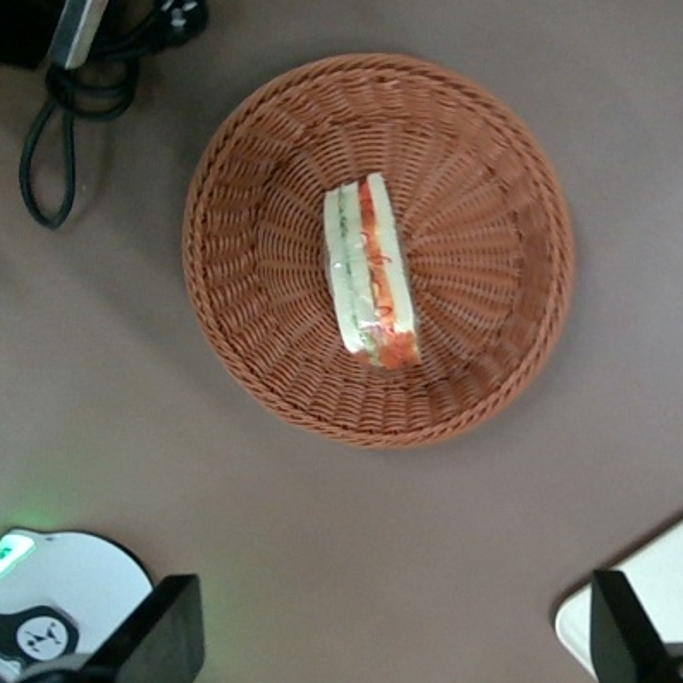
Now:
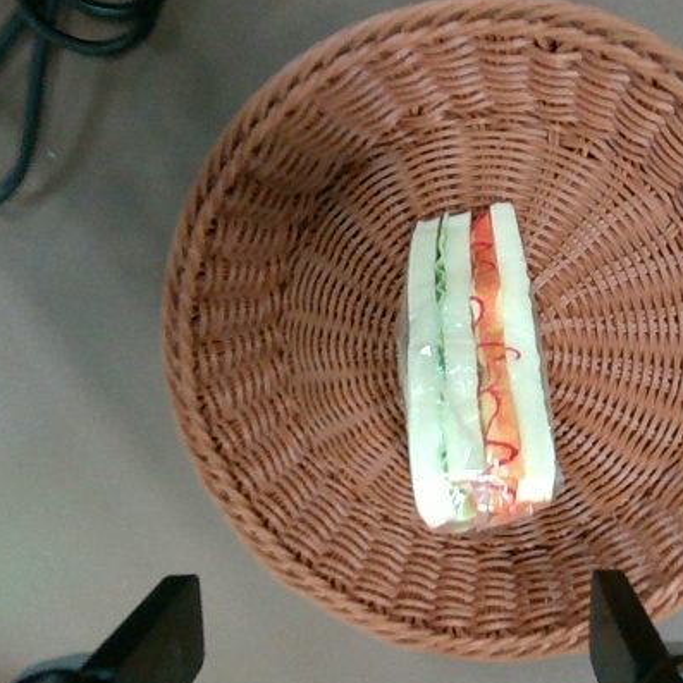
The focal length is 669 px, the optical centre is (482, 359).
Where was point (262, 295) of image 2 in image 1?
[241, 253]
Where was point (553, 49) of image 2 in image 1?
[382, 80]
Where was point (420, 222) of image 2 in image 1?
[328, 192]
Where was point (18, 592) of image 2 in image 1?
[120, 479]
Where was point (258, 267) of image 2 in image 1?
[235, 237]
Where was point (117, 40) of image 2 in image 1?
[114, 109]
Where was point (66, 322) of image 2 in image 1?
[116, 296]
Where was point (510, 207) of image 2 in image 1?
[379, 174]
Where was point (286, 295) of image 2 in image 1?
[255, 251]
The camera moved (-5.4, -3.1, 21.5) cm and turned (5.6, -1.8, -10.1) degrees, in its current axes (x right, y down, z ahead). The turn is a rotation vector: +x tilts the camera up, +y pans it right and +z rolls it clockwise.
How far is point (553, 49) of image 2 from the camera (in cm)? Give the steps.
In image 1: (382, 80)
Lens distortion: small
With the camera's turn undone = (382, 80) rotated by (-5.6, 1.8, 10.1) degrees = (449, 144)
Disparity in x = 449 − 553 = -104 px
Pixels from centre = 449 − 482 = -33 px
Depth = (focal length × move right − pixels from centre × move ahead) / disparity = (669 × (-5.4) − (-33) × 21.5) / (-104) = (-3612.6 − (-709.5)) / (-104) = -2903.1 / (-104) = 27.9 cm
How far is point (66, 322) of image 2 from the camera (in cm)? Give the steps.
In image 1: (116, 296)
Lens distortion: small
With the camera's turn undone = (116, 296) rotated by (-5.6, 1.8, 10.1) degrees = (156, 302)
Disparity in x = 156 − 66 = 90 px
Pixels from centre = 156 − 482 = -326 px
Depth = (focal length × move right − pixels from centre × move ahead) / disparity = (669 × (-5.4) − (-326) × 21.5) / 90 = (-3612.6 − (-7009)) / 90 = 3396.4 / 90 = 37.7 cm
